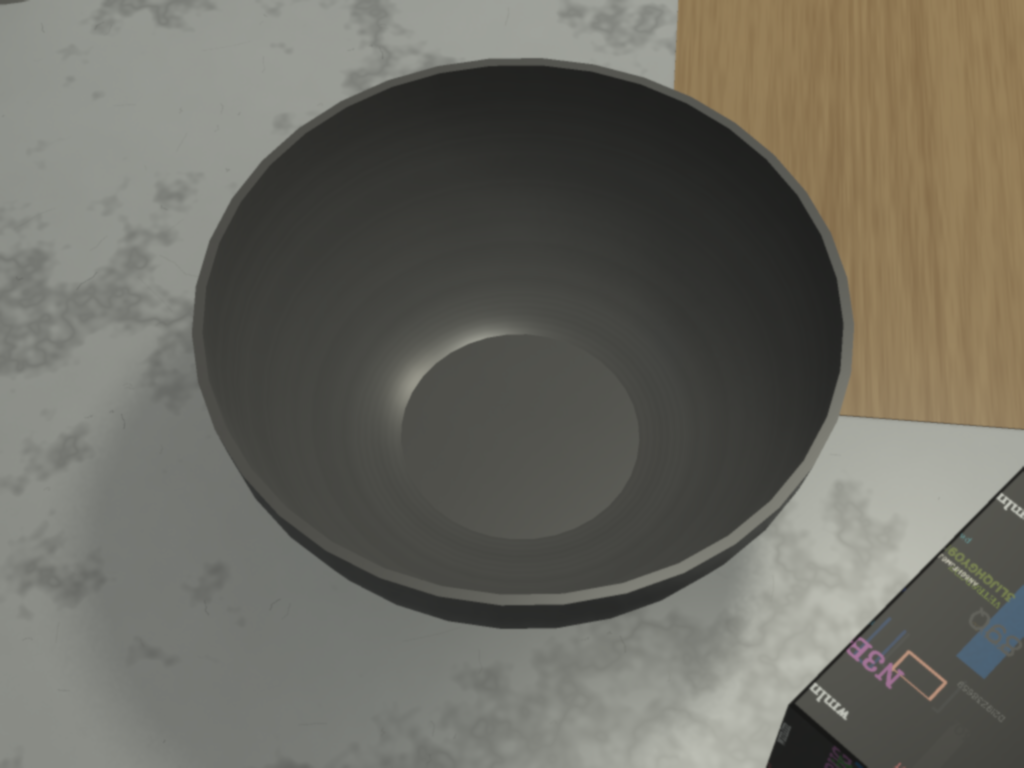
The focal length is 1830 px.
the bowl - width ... 187 millimetres
